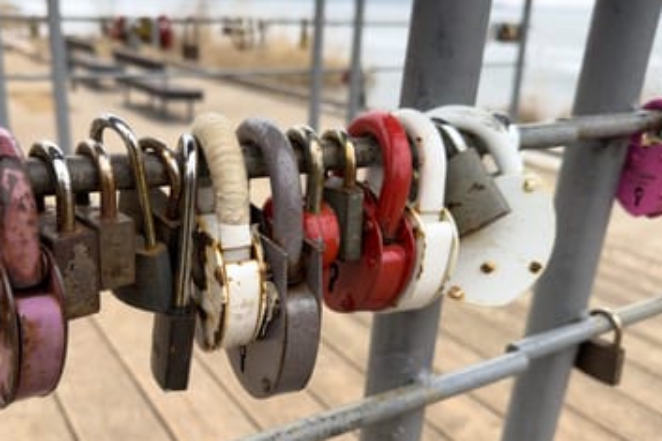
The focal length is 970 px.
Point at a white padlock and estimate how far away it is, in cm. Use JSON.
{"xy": [227, 244], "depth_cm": 39.9}
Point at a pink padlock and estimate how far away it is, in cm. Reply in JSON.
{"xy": [657, 167], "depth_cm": 58.2}
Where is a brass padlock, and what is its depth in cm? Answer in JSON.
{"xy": [182, 301], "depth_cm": 40.3}
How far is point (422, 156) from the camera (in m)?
0.438
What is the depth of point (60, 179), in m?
0.370
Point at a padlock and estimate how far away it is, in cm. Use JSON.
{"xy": [15, 280], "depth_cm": 36.8}
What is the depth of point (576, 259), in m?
0.634
